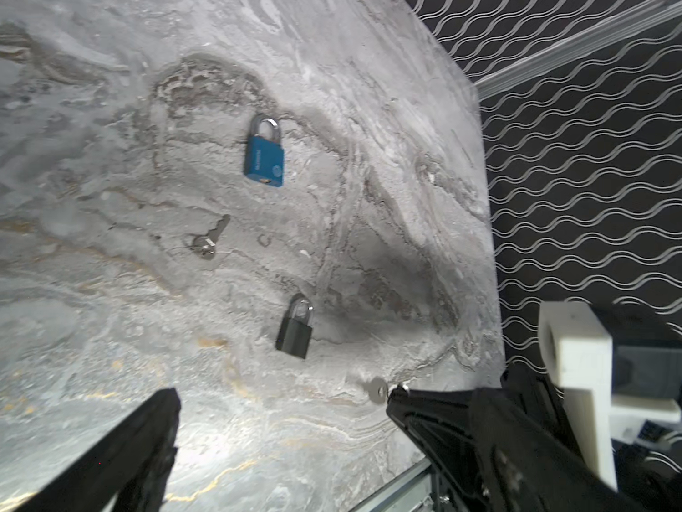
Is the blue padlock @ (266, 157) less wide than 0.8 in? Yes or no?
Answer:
no
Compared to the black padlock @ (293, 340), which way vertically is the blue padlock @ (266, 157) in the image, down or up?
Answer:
up
